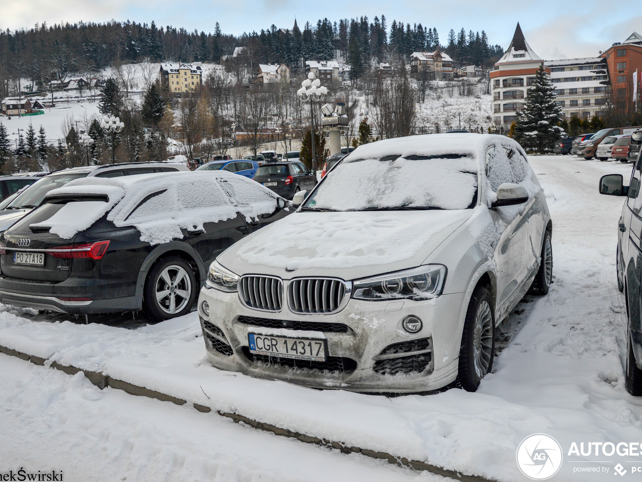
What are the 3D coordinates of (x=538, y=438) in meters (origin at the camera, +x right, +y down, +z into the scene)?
(1.08, 0.98, 2.57)

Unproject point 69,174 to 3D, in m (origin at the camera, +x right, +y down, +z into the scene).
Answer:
(-4.55, -1.20, 9.43)

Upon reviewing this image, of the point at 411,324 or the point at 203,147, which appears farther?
the point at 203,147

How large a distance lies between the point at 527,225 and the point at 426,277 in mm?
2296

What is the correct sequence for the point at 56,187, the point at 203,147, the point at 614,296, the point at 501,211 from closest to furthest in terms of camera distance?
the point at 501,211 → the point at 614,296 → the point at 56,187 → the point at 203,147

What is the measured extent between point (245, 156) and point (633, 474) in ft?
229

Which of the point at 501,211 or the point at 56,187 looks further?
the point at 56,187

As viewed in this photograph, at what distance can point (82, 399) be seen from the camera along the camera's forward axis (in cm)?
382

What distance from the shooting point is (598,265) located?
6.93 meters

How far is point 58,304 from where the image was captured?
5187mm

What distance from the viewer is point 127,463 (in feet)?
9.68

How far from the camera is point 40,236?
5.37 metres

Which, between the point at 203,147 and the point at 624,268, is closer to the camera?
the point at 624,268

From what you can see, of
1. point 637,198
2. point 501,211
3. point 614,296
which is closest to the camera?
point 637,198

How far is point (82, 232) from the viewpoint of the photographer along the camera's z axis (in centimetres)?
522

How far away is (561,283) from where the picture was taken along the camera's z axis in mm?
6213

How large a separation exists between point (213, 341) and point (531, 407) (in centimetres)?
212

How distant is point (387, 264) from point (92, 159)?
67.2 m

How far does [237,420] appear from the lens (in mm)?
3247

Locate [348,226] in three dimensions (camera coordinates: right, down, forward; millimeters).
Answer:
(198, -108, 3780)

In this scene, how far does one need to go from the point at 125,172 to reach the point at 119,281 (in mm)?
5869

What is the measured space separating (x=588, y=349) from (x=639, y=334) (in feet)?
4.82

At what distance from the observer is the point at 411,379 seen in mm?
2995
